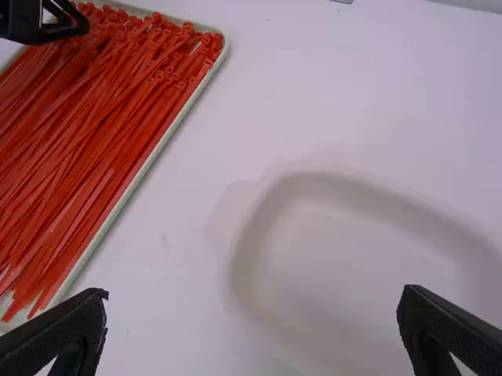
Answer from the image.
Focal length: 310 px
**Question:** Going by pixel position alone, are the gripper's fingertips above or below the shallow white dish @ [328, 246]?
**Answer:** Below

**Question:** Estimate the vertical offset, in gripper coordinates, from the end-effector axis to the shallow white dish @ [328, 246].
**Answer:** Down: 80 millimetres

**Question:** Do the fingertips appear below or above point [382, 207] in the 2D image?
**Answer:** Below

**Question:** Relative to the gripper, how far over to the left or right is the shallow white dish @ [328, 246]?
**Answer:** Right: 62 millimetres

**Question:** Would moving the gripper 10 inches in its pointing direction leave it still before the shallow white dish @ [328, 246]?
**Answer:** No

